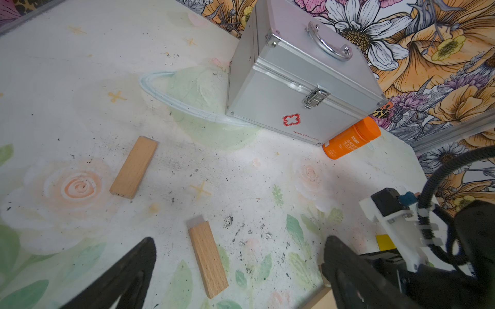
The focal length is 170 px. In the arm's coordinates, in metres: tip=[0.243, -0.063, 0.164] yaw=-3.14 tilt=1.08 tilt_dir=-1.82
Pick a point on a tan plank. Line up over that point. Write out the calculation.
Tan plank: pixel (126, 182)
Going straight down, the gripper lands at: (185, 258)
Error right in the picture ~ -0.085 m
Error up in the picture ~ 0.073 m
Picture right, in the arm's axes = (cos(yaw), sin(yaw)) = (cos(-3.14), sin(-3.14)) = (-1.000, -0.002)
Picture up, in the arm's axes = (-sin(yaw), cos(yaw)) = (0.002, -1.000)
Move = error right * picture right + error up * picture up = -0.085 * (-1.000, -0.002) + 0.073 * (0.002, -1.000) = (0.085, -0.073) m
New position = tip + move = (0.243, -0.063) + (0.085, -0.073) = (0.328, -0.136) m
Length of the move = sqrt(0.085**2 + (-0.073)**2) = 0.112 m
Already lined up (within 0.02 m)? 0.112 >= 0.02, so no
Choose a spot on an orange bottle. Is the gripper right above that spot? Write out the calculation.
Orange bottle: pixel (363, 132)
Going straight down, the gripper lands at: (185, 258)
Error right in the picture ~ 0.309 m
Error up in the picture ~ 0.209 m
Picture right, in the arm's axes = (cos(yaw), sin(yaw)) = (cos(-3.14), sin(-3.14)) = (-1.000, -0.002)
Picture up, in the arm's axes = (-sin(yaw), cos(yaw)) = (0.002, -1.000)
Move = error right * picture right + error up * picture up = 0.309 * (-1.000, -0.002) + 0.209 * (0.002, -1.000) = (-0.309, -0.210) m
New position = tip + move = (0.243, -0.063) + (-0.309, -0.210) = (-0.066, -0.273) m
Length of the move = sqrt((-0.309)**2 + (-0.210)**2) = 0.374 m
Lined up (within 0.02 m)? 0.374 >= 0.02, so no
